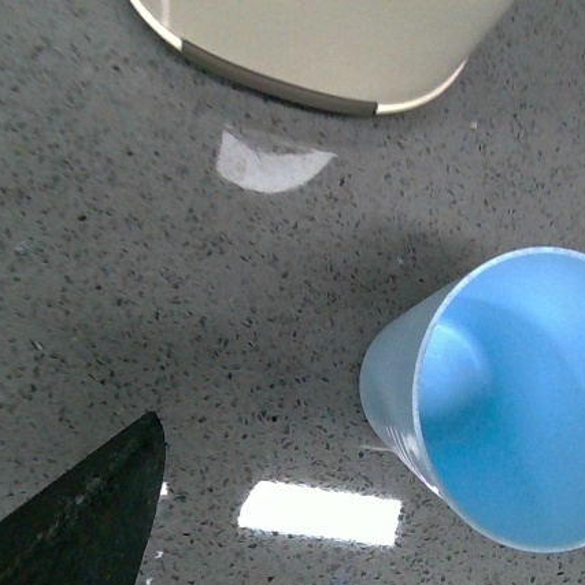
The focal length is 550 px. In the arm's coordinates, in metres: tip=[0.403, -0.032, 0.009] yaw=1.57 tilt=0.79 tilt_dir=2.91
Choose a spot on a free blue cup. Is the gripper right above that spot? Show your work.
Free blue cup: at (507, 387)
Going straight down, the gripper lands at: (295, 452)
Gap right in the image ≈ 0.076 m
Gap up in the image ≈ 0.026 m
Image right, in the arm's axes = (cos(yaw), sin(yaw)) = (cos(1.57), sin(1.57)) = (0.001, 1.000)
Image up, in the arm's axes = (-sin(yaw), cos(yaw)) = (-1.000, 0.001)
Move = gap right * image right + gap up * image up = 0.076 * (0.001, 1.000) + 0.026 * (-1.000, 0.001) = (-0.026, 0.076) m
Target = tip + move = (0.403, -0.032) + (-0.026, 0.076) = (0.377, 0.044) m
Distance to move = sqrt((-0.026)^2 + 0.076^2) = 0.080 m
Lined up (within 0.02 m)? 0.080 >= 0.02, so no
